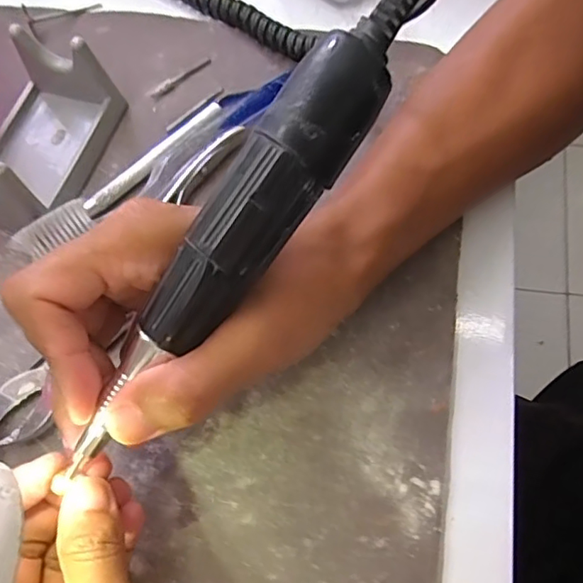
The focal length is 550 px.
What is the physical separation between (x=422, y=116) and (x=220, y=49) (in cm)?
16.0

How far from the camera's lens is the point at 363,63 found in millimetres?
168

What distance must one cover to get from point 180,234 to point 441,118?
0.441 ft

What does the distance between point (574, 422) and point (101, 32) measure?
453 millimetres

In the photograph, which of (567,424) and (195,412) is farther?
(567,424)

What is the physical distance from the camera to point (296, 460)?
0.760 ft

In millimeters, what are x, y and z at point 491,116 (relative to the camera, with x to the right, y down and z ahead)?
(89, -75, 255)

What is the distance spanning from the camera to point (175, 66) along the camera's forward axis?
359 millimetres

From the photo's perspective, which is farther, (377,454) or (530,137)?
(530,137)

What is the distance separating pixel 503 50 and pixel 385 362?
0.15 m

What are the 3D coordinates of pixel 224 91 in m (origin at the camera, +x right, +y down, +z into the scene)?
(-0.037, -0.111, 0.343)

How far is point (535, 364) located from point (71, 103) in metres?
0.97

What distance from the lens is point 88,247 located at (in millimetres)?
180

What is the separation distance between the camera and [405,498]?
0.22m

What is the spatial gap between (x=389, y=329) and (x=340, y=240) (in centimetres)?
6.0

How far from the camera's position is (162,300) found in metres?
0.18

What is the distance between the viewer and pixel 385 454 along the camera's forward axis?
230mm

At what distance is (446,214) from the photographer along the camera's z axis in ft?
0.85

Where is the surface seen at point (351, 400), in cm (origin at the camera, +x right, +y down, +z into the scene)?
(2.8, 5.0, 24.5)

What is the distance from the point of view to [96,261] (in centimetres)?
17.9

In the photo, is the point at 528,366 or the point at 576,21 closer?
the point at 576,21

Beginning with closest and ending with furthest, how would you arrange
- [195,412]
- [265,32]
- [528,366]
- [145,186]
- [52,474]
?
[195,412]
[52,474]
[145,186]
[265,32]
[528,366]

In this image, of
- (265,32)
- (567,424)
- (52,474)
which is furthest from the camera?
(567,424)
